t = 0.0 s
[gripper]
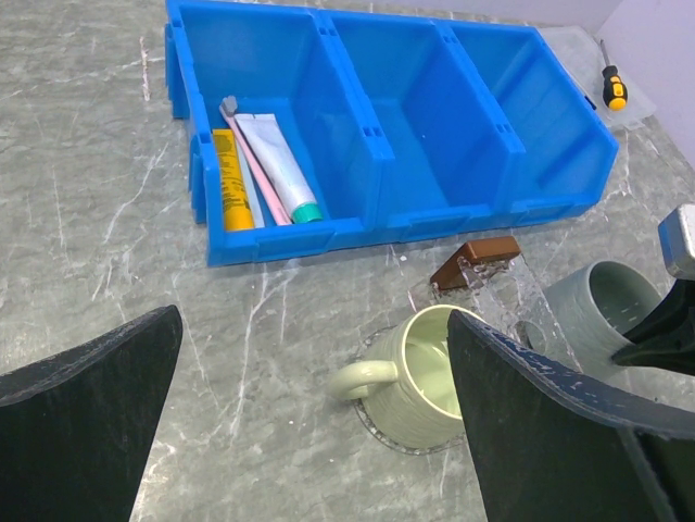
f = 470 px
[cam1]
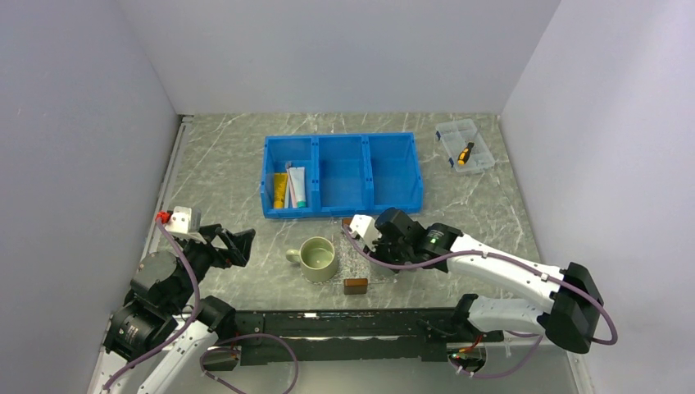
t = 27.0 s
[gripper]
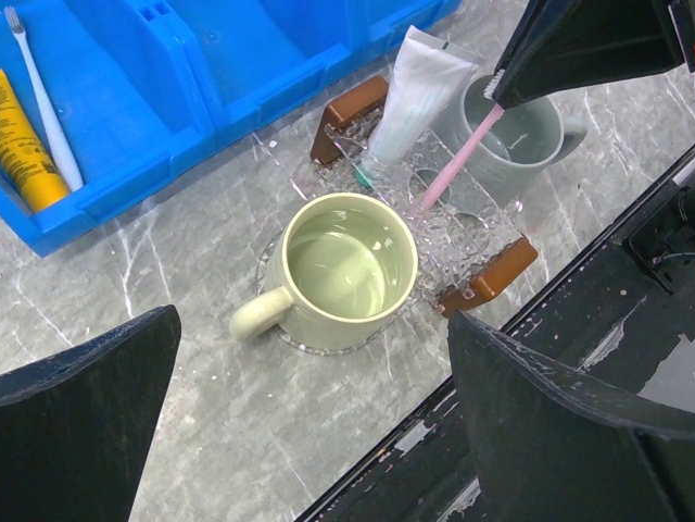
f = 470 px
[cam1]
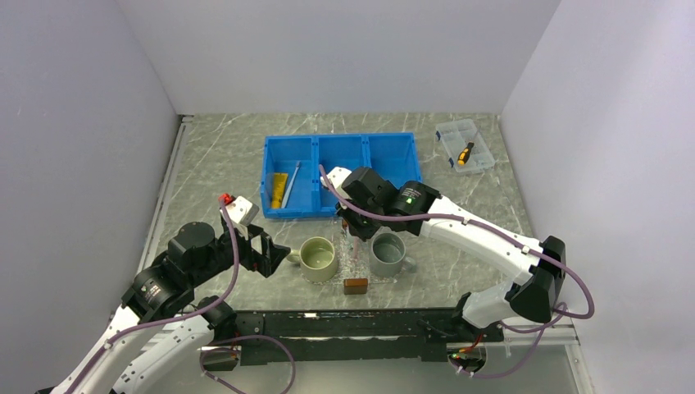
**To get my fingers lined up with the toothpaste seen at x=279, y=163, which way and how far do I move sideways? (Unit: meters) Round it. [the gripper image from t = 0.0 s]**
About 0.05 metres to the left.

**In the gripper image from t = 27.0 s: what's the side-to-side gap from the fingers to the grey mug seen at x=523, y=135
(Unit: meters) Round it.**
For the grey mug seen at x=523, y=135: 0.18 metres to the right.

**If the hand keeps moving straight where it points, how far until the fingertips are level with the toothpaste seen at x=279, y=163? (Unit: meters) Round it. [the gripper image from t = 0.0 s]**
About 0.30 metres along the axis.

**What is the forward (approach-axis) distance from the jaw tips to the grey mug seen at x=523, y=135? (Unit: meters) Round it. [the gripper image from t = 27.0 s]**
0.28 metres in the pointing direction.

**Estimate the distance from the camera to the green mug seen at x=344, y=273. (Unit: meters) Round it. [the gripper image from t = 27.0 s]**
Roughly 0.39 metres from the viewpoint.

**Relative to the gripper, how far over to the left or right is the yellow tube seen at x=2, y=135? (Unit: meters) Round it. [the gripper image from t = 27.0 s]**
Probably 0.24 metres to the left.

